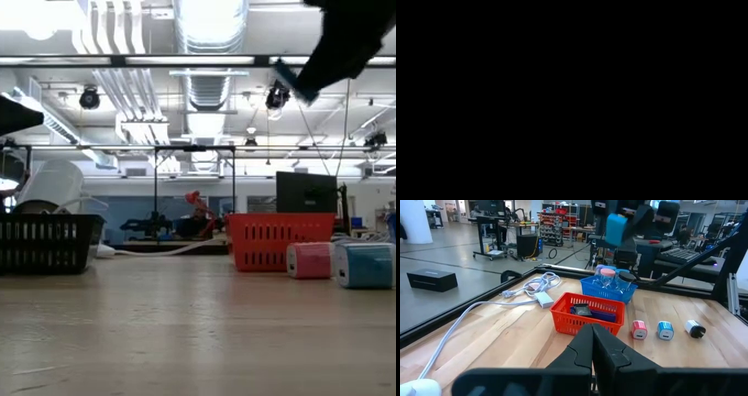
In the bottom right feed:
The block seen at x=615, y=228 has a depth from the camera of 33 centimeters.
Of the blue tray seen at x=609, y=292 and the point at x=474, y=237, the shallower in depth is the blue tray seen at x=609, y=292.
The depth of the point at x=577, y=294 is 45 centimeters.
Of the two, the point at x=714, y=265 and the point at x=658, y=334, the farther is the point at x=714, y=265.
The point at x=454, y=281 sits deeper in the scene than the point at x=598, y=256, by 152 centimeters.
